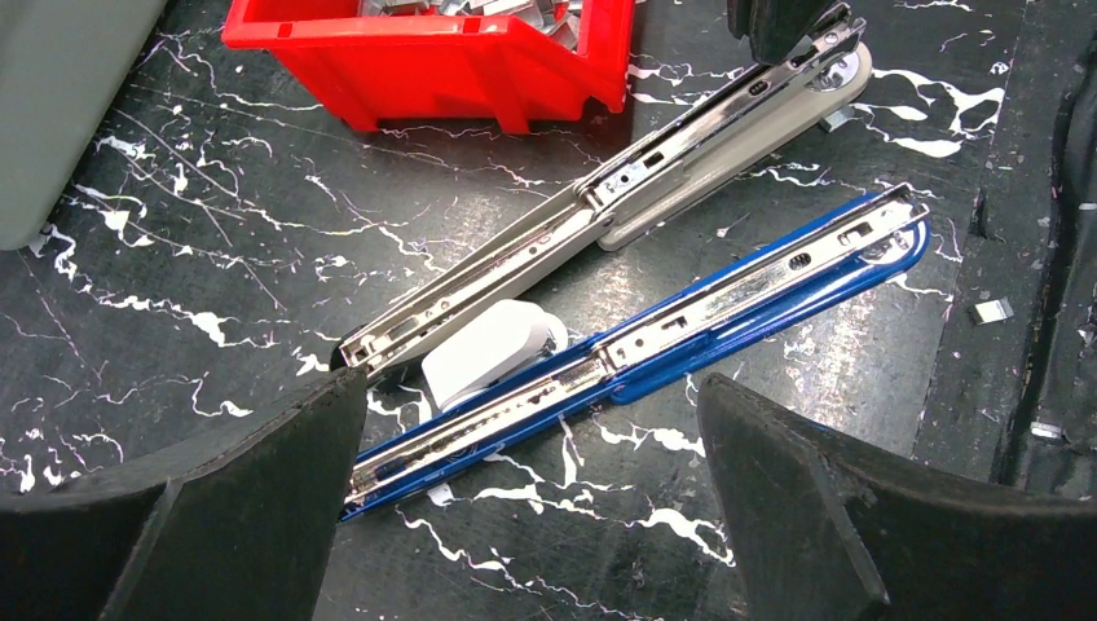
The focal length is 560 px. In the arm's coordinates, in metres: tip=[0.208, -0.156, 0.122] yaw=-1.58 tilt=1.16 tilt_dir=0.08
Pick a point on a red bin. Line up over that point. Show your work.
Red bin: pixel (409, 65)
Where the gripper would land: (584, 419)
Error right in the image ≈ -0.069 m
Error up in the image ≈ 0.157 m
Image right, in the arm's axes = (cos(yaw), sin(yaw)) = (cos(-1.58), sin(-1.58)) = (-0.009, -1.000)
Image up, in the arm's axes = (-sin(yaw), cos(yaw)) = (1.000, -0.009)
Move = error right × image right + error up × image up = -0.069 × (-0.009, -1.000) + 0.157 × (1.000, -0.009) = (0.158, 0.068) m
Goal = tip + move = (0.208, -0.156) + (0.158, 0.068) = (0.366, -0.088) m
Distance to move = √(0.158² + 0.068²) = 0.172 m
Already lined up (within 0.02 m)? 0.172 ≥ 0.02, so no
